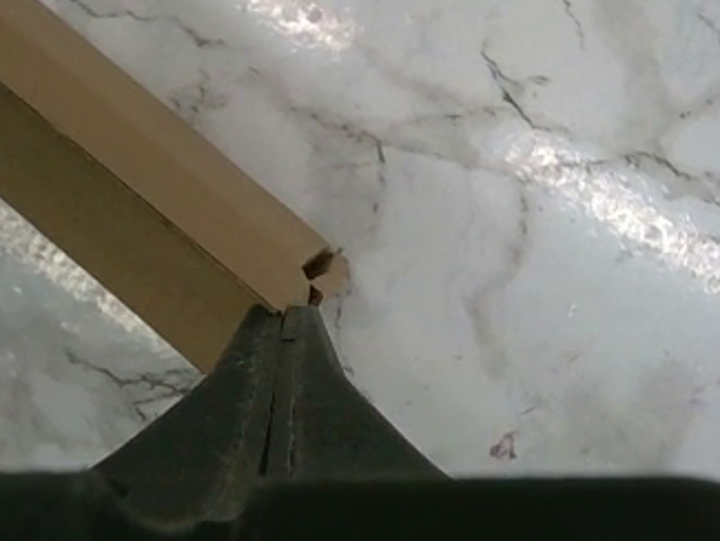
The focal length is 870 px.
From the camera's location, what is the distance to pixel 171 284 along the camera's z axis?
6.19 inches

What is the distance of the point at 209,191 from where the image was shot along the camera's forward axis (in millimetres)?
162

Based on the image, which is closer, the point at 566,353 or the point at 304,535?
the point at 304,535

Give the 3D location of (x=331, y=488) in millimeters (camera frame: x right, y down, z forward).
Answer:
(-1, 9, 35)

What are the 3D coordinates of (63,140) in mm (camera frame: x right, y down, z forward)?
(-54, -23, 154)

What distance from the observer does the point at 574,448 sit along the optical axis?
25.0 cm

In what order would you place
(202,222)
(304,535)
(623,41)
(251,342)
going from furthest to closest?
(623,41) → (202,222) → (251,342) → (304,535)

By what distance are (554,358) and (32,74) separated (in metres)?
0.159

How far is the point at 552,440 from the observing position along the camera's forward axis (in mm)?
250

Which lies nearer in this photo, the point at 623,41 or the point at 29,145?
the point at 29,145

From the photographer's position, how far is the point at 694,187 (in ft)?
0.796

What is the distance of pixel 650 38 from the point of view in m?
0.239

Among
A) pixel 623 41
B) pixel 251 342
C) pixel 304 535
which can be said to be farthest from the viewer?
pixel 623 41

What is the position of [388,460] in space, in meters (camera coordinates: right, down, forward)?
(0.003, 0.018, 0.084)

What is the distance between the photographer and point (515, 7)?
238 mm

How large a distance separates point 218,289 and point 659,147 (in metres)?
0.144

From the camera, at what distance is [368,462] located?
83mm

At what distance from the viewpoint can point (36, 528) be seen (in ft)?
0.110

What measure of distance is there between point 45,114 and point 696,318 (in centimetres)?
18.1

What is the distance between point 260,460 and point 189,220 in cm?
7.7

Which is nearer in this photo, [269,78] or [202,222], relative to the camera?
[202,222]

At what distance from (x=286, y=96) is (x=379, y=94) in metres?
0.026
